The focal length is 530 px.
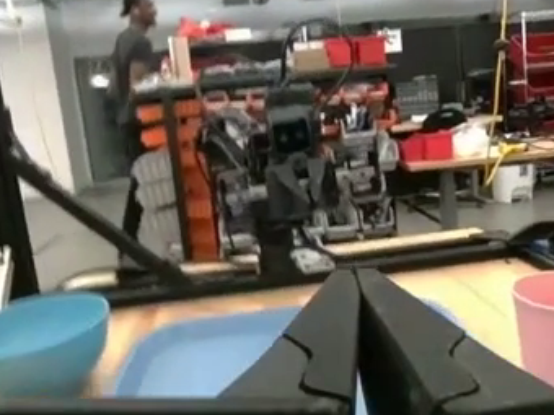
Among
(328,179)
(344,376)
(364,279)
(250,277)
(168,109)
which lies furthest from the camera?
(168,109)

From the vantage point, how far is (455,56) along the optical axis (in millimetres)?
4523

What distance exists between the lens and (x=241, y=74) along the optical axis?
2493mm

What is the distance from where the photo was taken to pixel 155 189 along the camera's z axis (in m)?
2.87

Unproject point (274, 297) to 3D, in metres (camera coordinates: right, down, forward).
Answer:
(-0.003, 0.126, 0.747)

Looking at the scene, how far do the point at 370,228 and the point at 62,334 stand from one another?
6.449ft

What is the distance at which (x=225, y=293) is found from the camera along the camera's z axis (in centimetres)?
76.7

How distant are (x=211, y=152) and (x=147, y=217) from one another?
2131 mm

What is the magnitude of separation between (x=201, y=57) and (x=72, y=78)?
2608 millimetres

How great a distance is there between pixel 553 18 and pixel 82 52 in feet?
14.46

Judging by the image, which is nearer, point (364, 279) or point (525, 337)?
point (364, 279)

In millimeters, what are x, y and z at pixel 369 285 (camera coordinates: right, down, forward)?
(17, 14, 96)

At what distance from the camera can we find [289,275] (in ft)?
2.54

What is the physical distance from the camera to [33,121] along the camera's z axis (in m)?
4.94

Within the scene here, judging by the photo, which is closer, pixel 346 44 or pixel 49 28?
pixel 346 44

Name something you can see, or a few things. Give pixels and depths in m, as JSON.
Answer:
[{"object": "tray", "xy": [184, 360], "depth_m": 0.580}]

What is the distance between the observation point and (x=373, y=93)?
2300 millimetres

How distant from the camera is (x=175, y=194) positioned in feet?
9.20
